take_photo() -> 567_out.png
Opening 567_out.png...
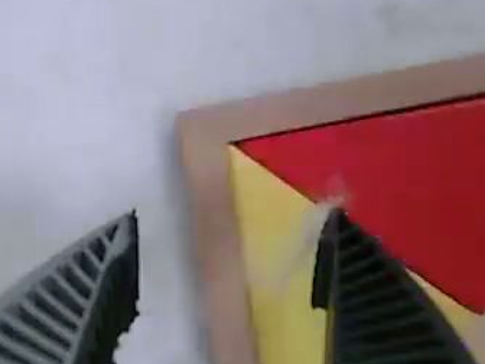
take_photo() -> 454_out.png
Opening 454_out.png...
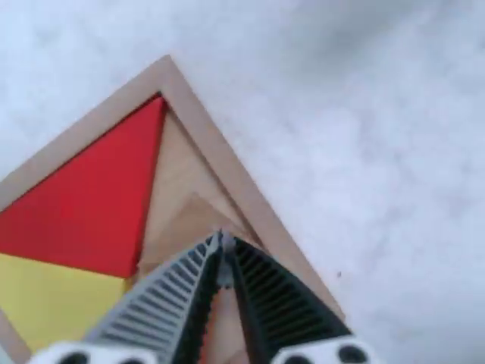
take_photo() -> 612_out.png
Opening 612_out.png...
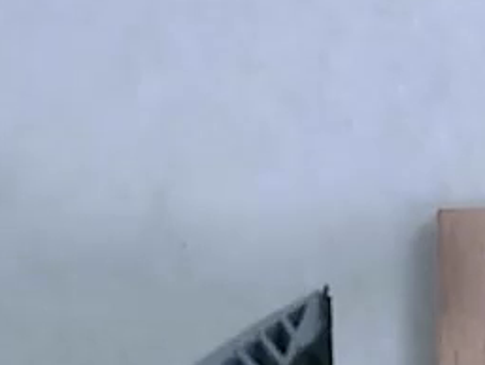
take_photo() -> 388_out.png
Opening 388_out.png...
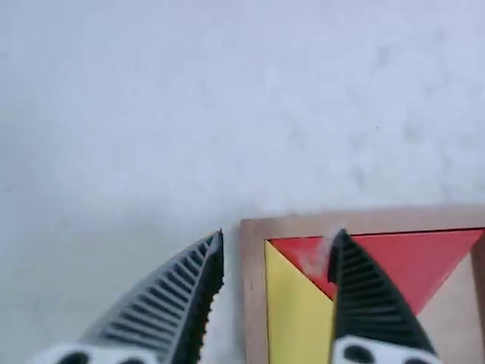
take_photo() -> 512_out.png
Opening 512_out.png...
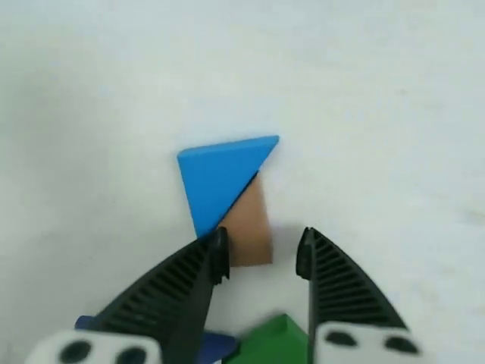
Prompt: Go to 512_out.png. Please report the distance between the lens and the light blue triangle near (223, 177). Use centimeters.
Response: 11.6

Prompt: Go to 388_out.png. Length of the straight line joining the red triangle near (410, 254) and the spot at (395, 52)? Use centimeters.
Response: 9.8

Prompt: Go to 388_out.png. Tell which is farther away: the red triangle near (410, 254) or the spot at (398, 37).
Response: spot at (398, 37)

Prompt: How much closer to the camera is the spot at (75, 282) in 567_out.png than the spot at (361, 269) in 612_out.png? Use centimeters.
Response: 5.0

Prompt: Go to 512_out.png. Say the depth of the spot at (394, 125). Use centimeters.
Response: 10.9

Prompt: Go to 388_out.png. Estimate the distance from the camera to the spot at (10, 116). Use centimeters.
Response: 16.9

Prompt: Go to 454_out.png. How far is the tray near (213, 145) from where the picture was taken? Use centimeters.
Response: 12.5

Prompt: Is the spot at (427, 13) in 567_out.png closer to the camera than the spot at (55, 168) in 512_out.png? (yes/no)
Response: no

